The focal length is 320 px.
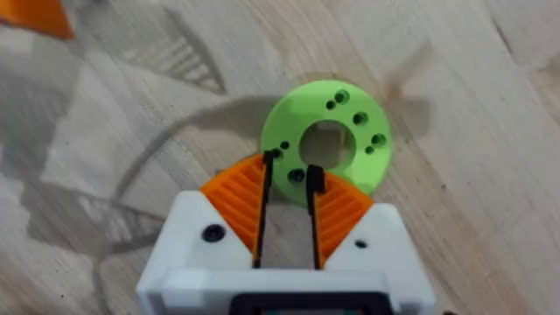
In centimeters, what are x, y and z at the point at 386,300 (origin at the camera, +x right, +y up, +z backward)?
(3.5, -5.1, -11.0)

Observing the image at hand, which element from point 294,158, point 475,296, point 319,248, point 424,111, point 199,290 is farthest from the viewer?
point 475,296

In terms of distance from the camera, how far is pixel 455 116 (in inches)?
9.08

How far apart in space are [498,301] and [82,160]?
13.00 inches

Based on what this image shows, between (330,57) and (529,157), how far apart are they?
6.57 inches

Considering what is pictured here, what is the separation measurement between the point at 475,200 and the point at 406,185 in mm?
55

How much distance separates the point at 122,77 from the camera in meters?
0.217

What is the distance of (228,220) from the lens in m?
0.148

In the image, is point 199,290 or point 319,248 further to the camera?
point 319,248

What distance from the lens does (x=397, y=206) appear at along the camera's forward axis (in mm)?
237

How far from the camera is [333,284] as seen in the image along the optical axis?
0.110m

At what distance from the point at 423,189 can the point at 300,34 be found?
143 mm

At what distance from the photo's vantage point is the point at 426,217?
240 millimetres

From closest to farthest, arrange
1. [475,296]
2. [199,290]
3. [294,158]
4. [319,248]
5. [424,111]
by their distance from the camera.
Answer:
[199,290] < [319,248] < [294,158] < [424,111] < [475,296]

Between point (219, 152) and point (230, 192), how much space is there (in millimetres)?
66

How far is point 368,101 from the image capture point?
21.5 cm

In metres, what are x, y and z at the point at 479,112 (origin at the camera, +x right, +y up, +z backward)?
(0.141, 0.029, -0.231)

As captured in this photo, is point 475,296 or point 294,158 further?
point 475,296

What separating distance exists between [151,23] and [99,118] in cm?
7.4

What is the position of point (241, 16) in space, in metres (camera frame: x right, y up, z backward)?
(-0.028, 0.092, -0.215)

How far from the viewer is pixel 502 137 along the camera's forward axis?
0.234 metres

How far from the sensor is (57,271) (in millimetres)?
233

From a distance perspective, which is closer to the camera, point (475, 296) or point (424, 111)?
point (424, 111)
